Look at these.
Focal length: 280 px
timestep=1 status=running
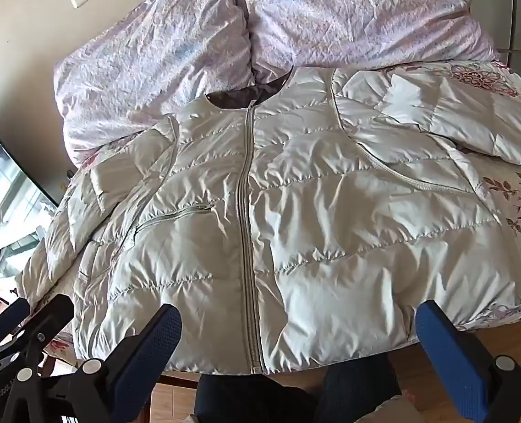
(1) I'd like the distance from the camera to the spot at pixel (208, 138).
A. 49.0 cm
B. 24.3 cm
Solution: A.
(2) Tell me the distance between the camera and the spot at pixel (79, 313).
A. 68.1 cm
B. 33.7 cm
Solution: B.
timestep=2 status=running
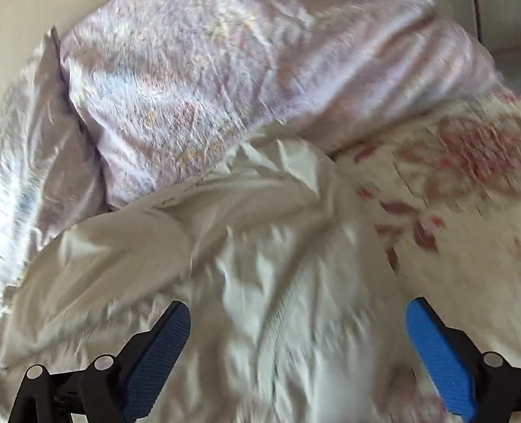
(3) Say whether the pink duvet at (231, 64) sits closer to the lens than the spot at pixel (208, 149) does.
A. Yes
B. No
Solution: A.
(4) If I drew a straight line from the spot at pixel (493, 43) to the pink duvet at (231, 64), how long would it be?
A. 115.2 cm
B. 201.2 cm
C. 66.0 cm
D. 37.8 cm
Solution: A.
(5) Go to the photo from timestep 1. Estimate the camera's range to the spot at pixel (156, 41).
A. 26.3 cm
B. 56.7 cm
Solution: B.
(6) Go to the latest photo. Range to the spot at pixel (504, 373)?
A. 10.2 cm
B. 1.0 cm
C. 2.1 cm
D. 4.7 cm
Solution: D.
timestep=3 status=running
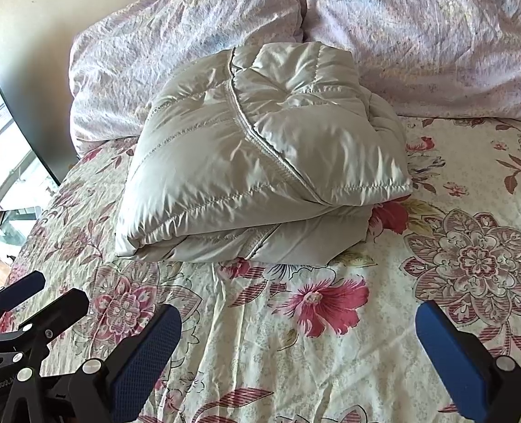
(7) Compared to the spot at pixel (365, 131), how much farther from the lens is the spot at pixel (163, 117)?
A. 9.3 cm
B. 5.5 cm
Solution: A.
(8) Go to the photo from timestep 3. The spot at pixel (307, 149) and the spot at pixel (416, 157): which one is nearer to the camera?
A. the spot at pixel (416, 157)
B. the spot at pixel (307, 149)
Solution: B.
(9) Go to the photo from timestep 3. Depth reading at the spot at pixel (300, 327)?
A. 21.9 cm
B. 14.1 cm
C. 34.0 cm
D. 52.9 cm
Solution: A.
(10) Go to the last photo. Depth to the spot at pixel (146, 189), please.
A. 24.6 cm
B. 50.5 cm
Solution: A.
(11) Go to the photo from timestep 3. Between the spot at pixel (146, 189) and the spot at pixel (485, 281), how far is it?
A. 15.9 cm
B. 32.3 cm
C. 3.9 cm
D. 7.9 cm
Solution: B.
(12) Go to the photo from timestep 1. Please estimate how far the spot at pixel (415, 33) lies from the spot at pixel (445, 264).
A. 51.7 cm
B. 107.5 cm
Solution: A.
